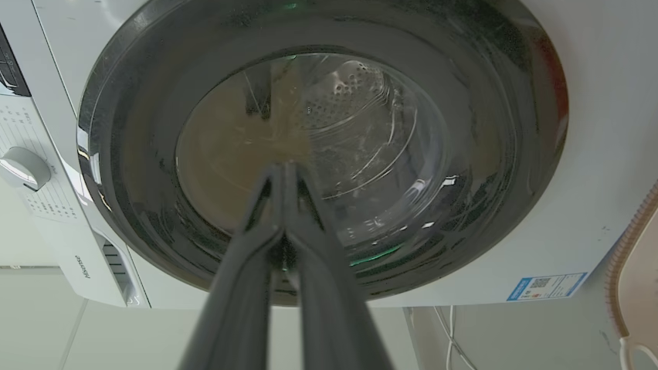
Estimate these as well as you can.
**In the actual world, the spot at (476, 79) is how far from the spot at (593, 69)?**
0.147m.

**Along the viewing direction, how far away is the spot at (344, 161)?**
0.501m.

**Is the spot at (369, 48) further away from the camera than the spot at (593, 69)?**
No.

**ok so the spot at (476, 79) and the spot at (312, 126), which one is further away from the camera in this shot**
The spot at (312, 126).

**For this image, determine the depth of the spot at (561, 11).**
0.359m.

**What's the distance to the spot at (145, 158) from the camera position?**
0.370m.

